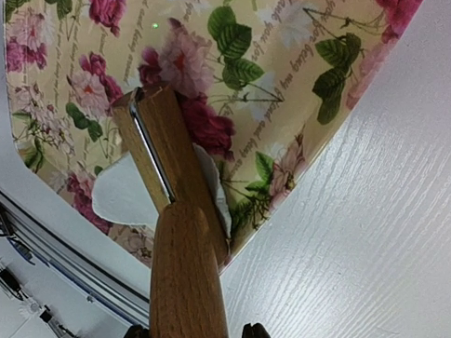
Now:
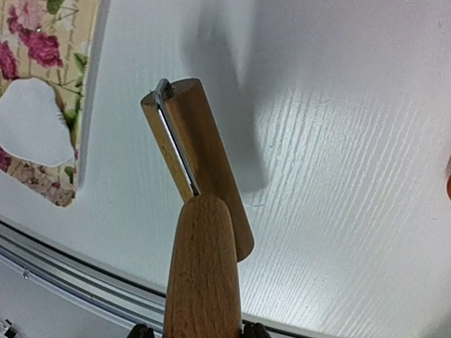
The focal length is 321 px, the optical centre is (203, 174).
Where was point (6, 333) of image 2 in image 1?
[41, 315]
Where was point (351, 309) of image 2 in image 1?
out of view
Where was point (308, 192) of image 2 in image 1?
out of view
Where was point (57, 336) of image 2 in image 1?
[101, 337]
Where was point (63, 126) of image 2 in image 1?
hidden
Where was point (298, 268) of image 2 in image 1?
out of view
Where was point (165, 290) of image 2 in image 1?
out of view
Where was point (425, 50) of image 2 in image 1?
out of view
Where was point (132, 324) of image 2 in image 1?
out of view
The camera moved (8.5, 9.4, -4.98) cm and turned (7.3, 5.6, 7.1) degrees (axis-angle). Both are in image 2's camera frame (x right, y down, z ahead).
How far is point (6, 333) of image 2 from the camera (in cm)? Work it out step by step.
Match in image 1: (41, 315)
Lens distortion: too large to triangulate
Depth by eye ≈ 70.0 cm
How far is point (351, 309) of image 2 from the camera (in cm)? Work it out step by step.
Match in image 1: out of view, so can't triangulate
Depth by eye ≈ 24.2 cm
